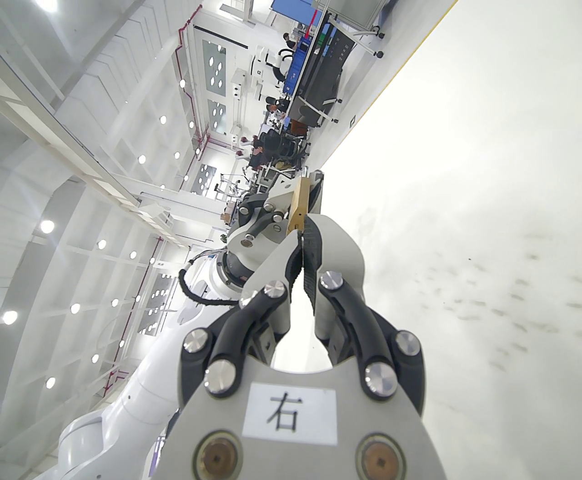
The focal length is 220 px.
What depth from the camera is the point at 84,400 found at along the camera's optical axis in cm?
413.7

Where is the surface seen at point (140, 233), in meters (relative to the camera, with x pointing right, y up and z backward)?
(-3.930, -0.224, -5.612)

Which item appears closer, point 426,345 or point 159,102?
point 426,345

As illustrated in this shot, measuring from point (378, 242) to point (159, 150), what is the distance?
664.6 cm

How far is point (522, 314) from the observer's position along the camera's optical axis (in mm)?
121

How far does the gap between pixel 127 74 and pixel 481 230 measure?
5.251m

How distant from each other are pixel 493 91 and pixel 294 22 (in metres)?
7.570

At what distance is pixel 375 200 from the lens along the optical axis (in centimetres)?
31.5

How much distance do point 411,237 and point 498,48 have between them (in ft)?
0.620

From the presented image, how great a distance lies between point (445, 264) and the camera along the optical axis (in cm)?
18.3

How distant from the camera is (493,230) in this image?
152mm

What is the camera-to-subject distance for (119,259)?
4.943 meters

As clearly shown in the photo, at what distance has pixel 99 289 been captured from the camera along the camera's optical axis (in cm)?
442.9

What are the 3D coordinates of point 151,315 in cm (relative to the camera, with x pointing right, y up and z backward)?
(-388.4, -253.9, -591.1)

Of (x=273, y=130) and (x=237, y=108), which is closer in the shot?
(x=273, y=130)

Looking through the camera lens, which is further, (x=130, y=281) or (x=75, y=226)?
(x=130, y=281)

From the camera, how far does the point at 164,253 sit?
6376mm

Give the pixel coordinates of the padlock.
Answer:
[300, 202]
